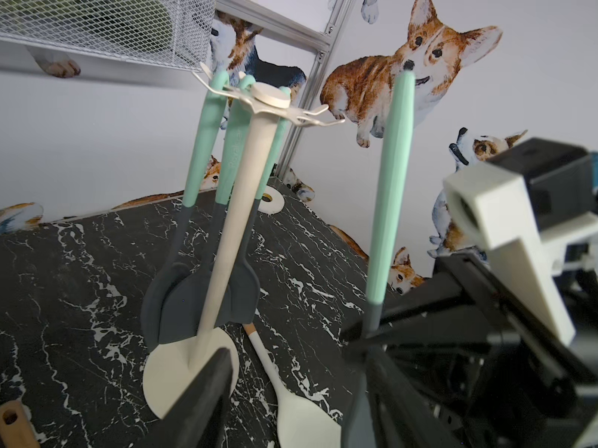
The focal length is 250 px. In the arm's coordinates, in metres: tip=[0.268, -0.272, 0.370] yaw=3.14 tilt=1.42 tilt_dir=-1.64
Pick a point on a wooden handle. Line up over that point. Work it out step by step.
Wooden handle: at (13, 425)
Going straight down, the gripper lands: below the image
Gap right in the image ≈ -0.200 m
Gap up in the image ≈ 0.049 m
Image right, in the arm's axes = (cos(yaw), sin(yaw)) = (cos(3.14), sin(3.14)) = (-1.000, 0.002)
Image up, in the arm's axes = (-sin(yaw), cos(yaw)) = (-0.002, -1.000)
Move = gap right × image right + gap up × image up = -0.200 × (-1.000, 0.002) + 0.049 × (-0.002, -1.000) = (0.200, -0.049) m
New position = tip + move = (0.268, -0.272) + (0.200, -0.049) = (0.468, -0.321) m
Distance to move = √(0.200² + (-0.049)²) = 0.206 m
Lined up before moving (within 0.02 m)? 0.206 ≥ 0.02, so no
